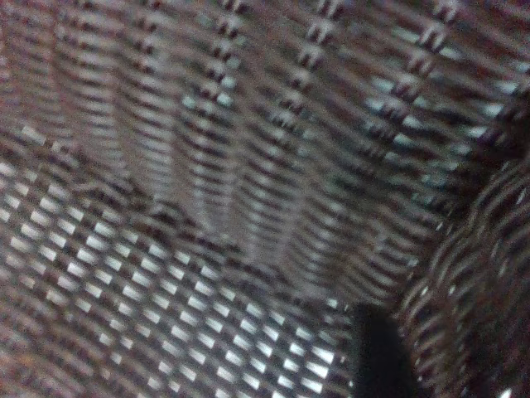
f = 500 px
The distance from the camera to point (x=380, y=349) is 10.1 centimeters.
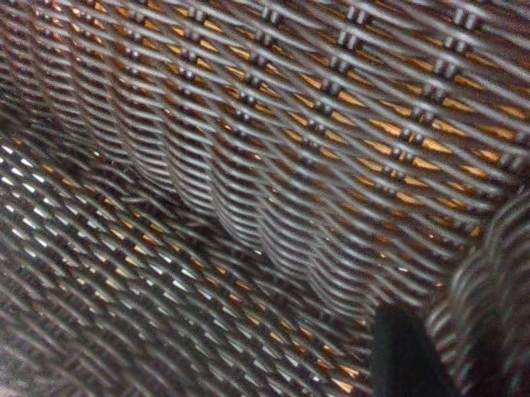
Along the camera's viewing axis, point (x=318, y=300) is 21.7 centimeters out.
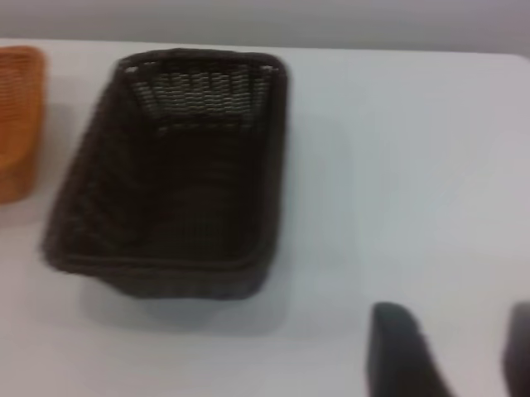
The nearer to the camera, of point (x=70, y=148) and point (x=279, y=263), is point (x=279, y=263).
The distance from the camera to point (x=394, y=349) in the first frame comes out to 10.0 centimeters.
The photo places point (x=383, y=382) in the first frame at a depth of 9.0 centimeters.
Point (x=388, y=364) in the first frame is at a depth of 9.4 centimeters.
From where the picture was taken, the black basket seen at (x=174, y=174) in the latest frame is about 57.6 centimeters away.
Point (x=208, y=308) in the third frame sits 48.4 centimeters from the camera.
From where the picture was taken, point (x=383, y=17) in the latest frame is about 71.9 centimeters away.
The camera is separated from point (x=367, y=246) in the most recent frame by 52.4 centimeters.
